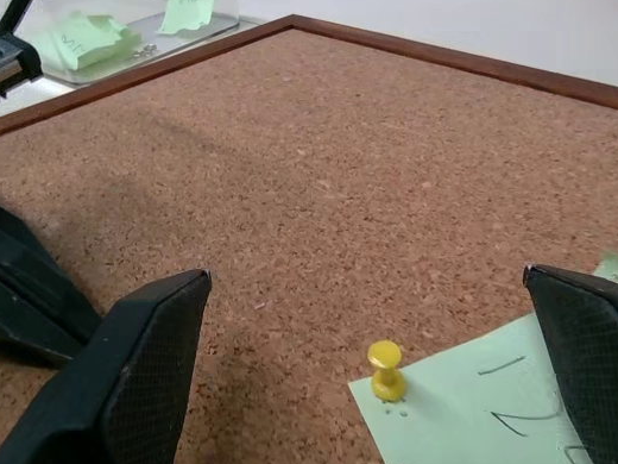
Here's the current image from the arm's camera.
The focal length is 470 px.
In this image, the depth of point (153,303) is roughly 76mm.
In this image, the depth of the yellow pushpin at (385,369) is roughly 92mm.
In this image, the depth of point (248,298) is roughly 127mm.
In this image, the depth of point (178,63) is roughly 274mm.
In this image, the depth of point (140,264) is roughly 142mm.
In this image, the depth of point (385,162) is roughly 173mm.
